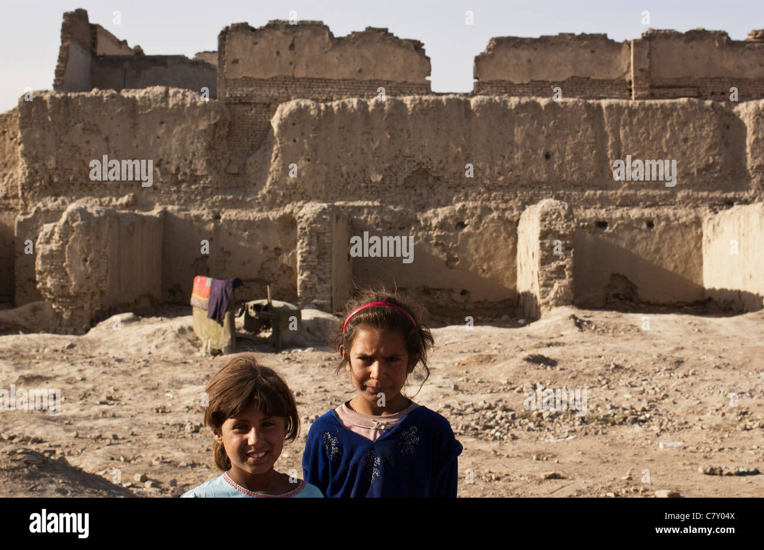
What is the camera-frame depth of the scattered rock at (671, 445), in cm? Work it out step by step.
Opposite edges: (658, 445), (683, 445)
True size across the view ≈ 20.4 cm
Size in pixels = 683 − 658 = 25 px
Focal length ≈ 740 px
Distance = focal length × true size / size in pixels = 740 × 20.4 / 25 = 603.8 cm
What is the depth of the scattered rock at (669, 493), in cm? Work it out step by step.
Opposite edges: (654, 494), (680, 494)
True size across the view ≈ 16.3 cm
Size in pixels = 680 − 654 = 26 px
Distance = focal length × true size / size in pixels = 740 × 16.3 / 26 = 463.9 cm
